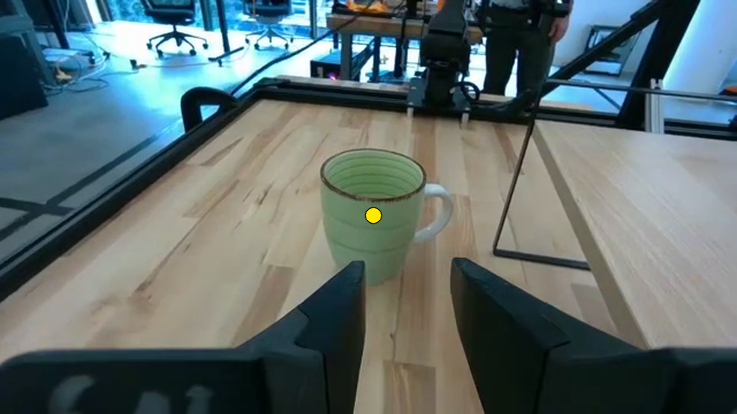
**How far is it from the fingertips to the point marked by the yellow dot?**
Approximately 176 millimetres.

